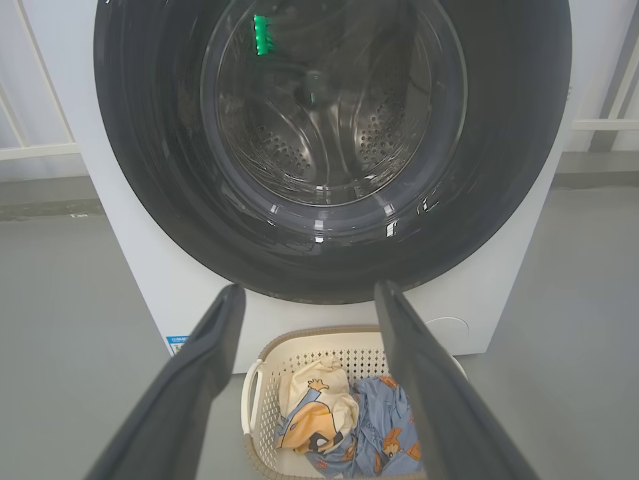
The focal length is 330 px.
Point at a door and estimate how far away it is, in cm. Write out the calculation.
Position in the image: (160, 167)
Edges: (114, 152), (547, 152)
Span in the image = 547 - 114 = 433 px
Real span ≈ 46.0 cm
Distance from the camera = focal length * real span / span in the image = 330 * 46.0 / 433 = 35.1 cm
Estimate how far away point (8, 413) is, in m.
0.554
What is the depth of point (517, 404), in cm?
53.9
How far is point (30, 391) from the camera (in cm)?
59.2
